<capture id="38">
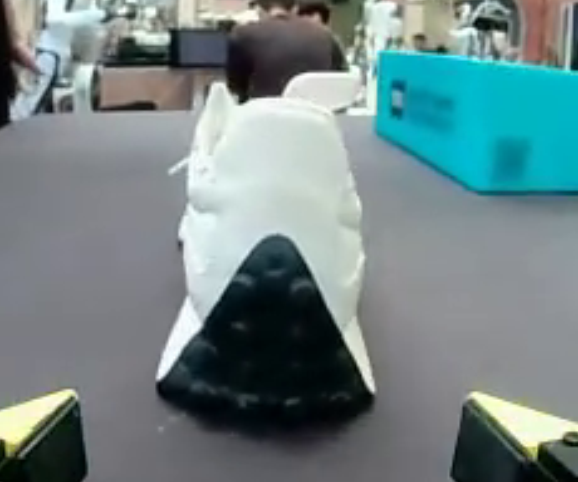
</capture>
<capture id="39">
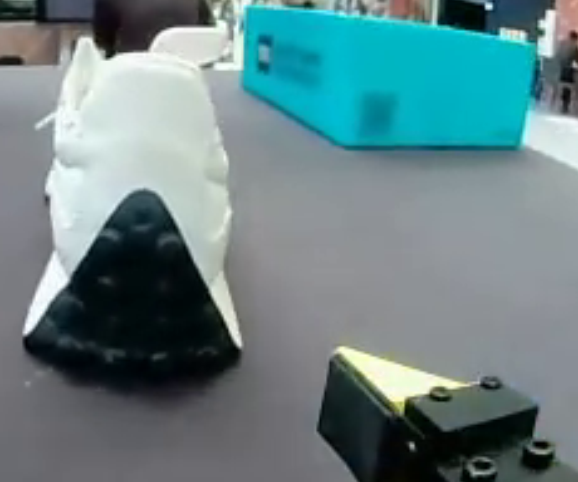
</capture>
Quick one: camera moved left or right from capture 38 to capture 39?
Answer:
right
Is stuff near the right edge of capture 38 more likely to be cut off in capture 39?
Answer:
no
